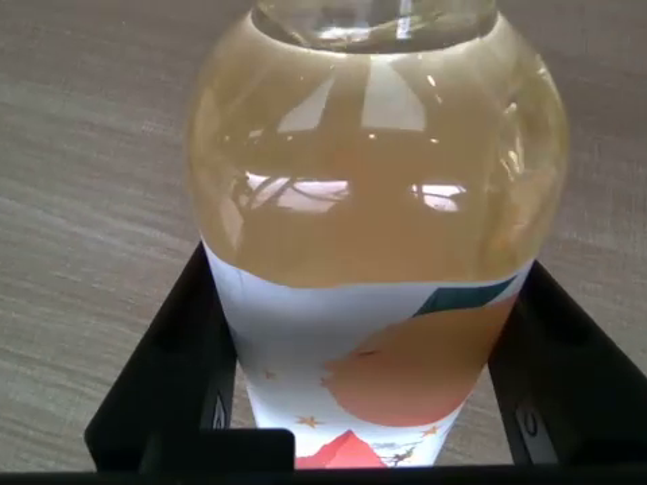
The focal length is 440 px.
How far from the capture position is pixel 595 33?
25.6cm

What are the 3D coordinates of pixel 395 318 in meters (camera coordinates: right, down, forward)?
(0.012, 0.013, 0.073)

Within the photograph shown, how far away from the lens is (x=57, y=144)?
0.741ft

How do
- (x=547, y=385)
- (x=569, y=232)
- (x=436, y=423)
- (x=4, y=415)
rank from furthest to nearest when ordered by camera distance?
(x=569, y=232)
(x=4, y=415)
(x=436, y=423)
(x=547, y=385)

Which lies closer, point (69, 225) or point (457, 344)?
point (457, 344)

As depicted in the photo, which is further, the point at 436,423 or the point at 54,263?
the point at 54,263

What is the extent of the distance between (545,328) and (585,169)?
6.99 inches

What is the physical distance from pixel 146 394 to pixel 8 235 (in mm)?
188

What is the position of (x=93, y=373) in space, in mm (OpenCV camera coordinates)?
(-101, 58, 192)

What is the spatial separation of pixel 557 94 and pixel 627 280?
0.102 metres

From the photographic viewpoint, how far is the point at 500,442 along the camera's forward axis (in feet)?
0.620

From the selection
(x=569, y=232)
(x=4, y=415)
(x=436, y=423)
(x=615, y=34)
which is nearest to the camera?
(x=436, y=423)

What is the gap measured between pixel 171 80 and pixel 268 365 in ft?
0.665

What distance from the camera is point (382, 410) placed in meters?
0.092

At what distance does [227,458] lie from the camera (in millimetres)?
60

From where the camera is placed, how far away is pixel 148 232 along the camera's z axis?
0.697 ft

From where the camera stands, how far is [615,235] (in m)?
0.219

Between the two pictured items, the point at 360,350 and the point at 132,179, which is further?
the point at 132,179

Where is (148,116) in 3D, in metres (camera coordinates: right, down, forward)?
(-0.093, -0.067, 0.232)

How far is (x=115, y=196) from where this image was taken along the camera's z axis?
218mm

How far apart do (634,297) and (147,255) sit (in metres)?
0.230

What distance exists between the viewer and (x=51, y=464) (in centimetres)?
18.0

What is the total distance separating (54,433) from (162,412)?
155 millimetres
